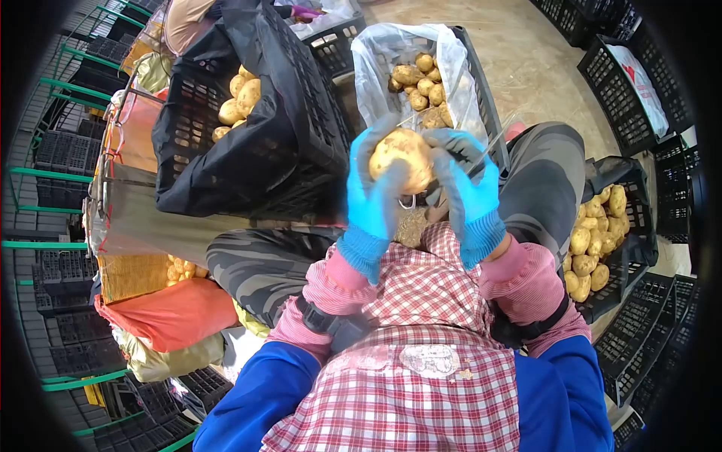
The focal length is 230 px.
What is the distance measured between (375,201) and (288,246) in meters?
0.327

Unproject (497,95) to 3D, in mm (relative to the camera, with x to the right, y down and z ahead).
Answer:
(533, -469, 640)

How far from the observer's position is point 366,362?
208 millimetres

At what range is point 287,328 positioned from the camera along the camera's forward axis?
0.300 metres

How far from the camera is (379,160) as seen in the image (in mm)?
232

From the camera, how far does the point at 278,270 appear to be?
438mm

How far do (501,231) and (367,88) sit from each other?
0.486 meters

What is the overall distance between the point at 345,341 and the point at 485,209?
0.246 meters

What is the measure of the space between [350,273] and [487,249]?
0.167 meters

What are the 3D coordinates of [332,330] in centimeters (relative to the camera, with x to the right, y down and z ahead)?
(-3.1, 15.2, 30.1)

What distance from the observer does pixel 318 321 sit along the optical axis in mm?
291

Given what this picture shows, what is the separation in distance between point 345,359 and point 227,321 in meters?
0.911

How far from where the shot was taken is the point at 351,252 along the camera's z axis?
26.9 cm

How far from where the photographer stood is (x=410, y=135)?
226mm

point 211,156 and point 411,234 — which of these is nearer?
point 211,156

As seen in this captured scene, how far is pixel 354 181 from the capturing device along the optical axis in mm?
251

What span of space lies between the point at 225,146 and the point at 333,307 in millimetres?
268

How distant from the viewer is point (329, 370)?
0.696 feet

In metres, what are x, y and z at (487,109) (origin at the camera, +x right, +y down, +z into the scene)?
(0.324, -0.274, 0.447)
